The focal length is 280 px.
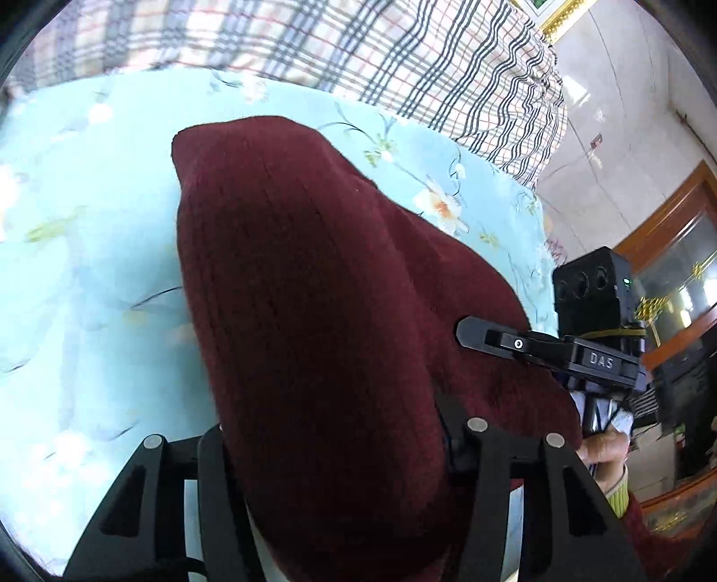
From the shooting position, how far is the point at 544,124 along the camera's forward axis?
0.512 metres

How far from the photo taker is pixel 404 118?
387mm

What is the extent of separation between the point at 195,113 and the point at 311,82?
158 millimetres

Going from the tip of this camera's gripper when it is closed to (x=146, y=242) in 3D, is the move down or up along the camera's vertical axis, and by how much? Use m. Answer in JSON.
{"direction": "up", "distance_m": 0.081}

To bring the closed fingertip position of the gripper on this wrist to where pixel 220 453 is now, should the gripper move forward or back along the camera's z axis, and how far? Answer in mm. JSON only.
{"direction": "back", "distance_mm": 65}

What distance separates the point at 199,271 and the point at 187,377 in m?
0.119

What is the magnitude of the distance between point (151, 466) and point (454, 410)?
0.329ft

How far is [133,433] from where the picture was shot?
0.411 ft

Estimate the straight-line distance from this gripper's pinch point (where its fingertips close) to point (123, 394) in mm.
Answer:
160

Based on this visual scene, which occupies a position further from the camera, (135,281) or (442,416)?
(135,281)

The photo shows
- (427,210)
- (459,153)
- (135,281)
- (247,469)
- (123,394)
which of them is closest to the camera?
(247,469)

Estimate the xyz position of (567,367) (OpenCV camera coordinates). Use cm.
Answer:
(11.8, 3.7, 11.6)

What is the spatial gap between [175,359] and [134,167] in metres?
0.180

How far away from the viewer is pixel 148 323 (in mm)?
161

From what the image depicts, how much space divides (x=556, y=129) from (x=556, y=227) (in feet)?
3.377

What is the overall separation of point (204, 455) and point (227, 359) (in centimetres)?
3.1

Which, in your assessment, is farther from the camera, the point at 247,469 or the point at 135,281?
the point at 135,281

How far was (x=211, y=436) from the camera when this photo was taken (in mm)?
72

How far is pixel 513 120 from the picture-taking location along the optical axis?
0.478m

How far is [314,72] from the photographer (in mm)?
266

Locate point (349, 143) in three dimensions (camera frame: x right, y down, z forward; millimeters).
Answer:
(-5, -206, 320)

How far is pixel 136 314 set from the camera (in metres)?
0.158

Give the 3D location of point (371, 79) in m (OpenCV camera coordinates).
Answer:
(0.026, -0.319, 0.304)

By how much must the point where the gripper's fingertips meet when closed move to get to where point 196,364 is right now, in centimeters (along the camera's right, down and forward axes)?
(-11.0, 1.0, 4.0)

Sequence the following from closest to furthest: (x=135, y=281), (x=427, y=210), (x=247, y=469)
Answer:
(x=247, y=469)
(x=135, y=281)
(x=427, y=210)

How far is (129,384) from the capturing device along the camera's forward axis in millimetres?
138

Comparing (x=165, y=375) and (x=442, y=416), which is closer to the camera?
(x=442, y=416)
